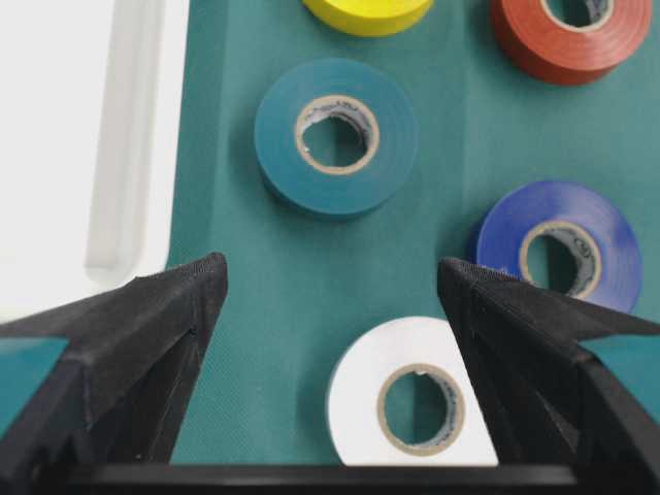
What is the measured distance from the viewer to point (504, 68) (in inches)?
12.58

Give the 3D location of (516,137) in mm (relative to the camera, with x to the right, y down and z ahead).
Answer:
(94, -50, 314)

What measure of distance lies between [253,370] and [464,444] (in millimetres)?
94

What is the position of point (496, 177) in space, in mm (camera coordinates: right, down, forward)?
(83, -31, 309)

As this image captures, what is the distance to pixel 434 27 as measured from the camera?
320 millimetres

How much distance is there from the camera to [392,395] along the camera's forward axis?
286 millimetres

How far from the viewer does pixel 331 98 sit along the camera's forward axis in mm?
291

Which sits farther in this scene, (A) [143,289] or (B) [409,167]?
(B) [409,167]

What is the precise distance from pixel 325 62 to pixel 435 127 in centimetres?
6.1

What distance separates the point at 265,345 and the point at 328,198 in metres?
0.069

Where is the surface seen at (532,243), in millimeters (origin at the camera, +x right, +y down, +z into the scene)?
(99, 0, 304)

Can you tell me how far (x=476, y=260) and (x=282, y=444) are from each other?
114 mm

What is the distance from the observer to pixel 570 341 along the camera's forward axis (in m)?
0.102

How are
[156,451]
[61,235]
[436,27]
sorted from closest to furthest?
[156,451] < [61,235] < [436,27]

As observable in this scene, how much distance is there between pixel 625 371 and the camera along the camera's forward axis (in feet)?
0.297

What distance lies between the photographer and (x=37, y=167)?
0.952ft

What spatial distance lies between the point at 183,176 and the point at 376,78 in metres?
0.097

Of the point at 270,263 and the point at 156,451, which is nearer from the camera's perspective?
the point at 156,451

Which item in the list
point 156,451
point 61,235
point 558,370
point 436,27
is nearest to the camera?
point 558,370

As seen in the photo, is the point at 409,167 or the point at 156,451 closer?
the point at 156,451

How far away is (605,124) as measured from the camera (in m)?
0.319

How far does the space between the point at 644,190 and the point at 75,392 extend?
29.7 centimetres

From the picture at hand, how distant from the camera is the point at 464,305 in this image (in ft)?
0.474
